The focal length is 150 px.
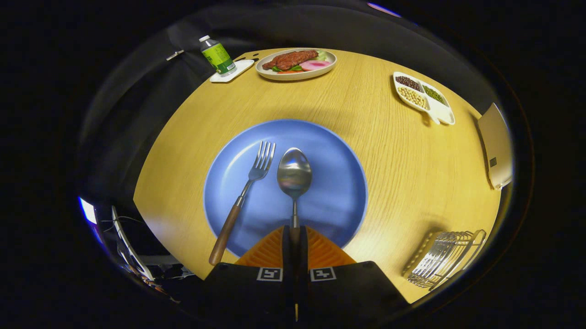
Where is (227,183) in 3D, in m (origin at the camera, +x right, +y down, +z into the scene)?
(-0.096, 0.021, 0.193)

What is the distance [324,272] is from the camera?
0.061 meters

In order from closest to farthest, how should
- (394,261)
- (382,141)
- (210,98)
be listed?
1. (394,261)
2. (382,141)
3. (210,98)

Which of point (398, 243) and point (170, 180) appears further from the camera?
point (170, 180)

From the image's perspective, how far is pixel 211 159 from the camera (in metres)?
0.224

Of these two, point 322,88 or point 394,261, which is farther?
point 322,88

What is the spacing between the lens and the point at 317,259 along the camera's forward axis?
0.081m

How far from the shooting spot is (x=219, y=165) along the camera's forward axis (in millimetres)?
189

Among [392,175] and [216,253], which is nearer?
[216,253]

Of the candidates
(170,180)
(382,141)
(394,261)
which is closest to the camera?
(394,261)

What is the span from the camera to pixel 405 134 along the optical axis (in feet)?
0.616

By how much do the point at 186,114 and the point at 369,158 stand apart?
43.9 cm

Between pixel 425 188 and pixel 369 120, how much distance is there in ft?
0.484

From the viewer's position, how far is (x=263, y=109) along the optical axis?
246mm

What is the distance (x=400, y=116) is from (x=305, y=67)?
0.775 ft

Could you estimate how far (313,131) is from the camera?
0.610 ft

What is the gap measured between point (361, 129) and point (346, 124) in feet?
0.081

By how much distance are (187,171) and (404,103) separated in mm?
445

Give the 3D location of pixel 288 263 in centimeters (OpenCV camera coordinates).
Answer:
(-0.5, 6.6, 7.6)

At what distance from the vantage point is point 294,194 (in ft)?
0.540

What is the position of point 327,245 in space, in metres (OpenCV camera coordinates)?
(0.024, 0.067, 0.102)

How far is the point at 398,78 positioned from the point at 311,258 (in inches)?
16.38

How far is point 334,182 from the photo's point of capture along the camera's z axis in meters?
0.174
